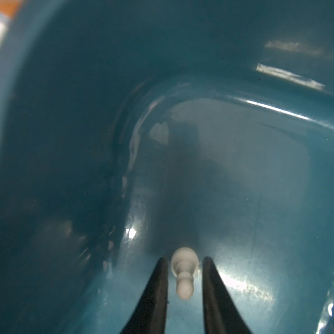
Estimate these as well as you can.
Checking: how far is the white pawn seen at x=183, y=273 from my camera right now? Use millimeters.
93 mm

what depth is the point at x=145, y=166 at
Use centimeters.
10.1 cm

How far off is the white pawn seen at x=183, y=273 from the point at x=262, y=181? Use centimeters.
6.0 cm

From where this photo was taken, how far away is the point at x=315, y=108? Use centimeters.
8.5 cm

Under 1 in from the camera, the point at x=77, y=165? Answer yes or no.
no

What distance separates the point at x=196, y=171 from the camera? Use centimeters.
10.0 cm

